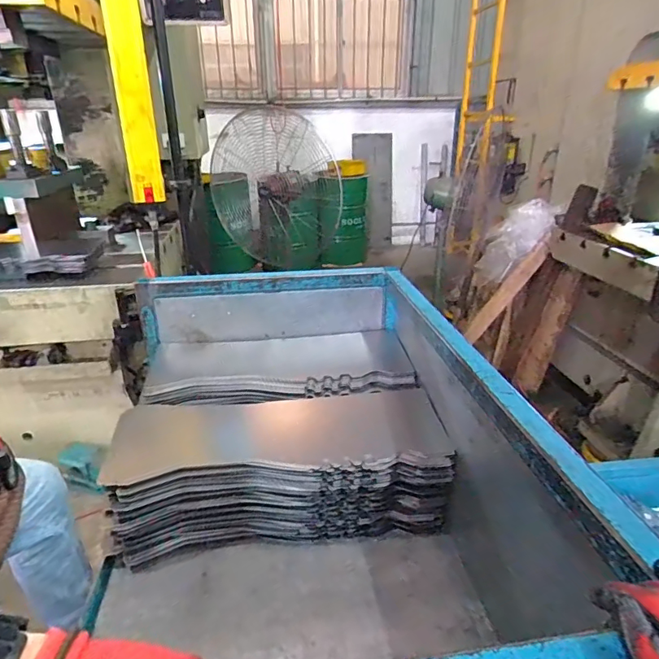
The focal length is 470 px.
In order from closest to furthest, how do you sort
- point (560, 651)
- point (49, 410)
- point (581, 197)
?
point (560, 651)
point (49, 410)
point (581, 197)

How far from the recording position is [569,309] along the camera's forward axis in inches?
97.05

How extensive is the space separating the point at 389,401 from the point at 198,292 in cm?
53.1

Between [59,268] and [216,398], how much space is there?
61.0 cm

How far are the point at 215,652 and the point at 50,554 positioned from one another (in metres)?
0.350

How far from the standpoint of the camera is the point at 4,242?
147.5cm

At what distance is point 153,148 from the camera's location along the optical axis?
1065 millimetres

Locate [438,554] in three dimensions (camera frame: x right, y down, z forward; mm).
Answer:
(197, 405, 855)

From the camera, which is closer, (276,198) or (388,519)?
(388,519)

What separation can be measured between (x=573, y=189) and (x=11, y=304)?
2286 millimetres

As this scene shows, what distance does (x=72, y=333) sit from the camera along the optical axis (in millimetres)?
1313

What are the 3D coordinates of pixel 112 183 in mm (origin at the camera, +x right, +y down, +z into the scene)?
(-884, -596, 1935)

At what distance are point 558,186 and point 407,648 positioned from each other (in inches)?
90.12

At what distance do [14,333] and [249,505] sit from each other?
0.869 meters

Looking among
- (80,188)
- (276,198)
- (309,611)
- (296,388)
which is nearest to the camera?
(309,611)

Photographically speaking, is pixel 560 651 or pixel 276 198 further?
pixel 276 198

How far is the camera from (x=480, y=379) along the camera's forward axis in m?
0.693

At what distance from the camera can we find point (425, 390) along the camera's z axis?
103.1 cm

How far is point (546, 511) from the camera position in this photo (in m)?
0.582

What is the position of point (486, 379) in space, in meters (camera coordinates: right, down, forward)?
(0.225, 0.072, 0.680)

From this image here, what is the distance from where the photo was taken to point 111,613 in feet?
2.536

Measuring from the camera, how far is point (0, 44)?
43.12 inches

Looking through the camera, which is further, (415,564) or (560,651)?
(415,564)
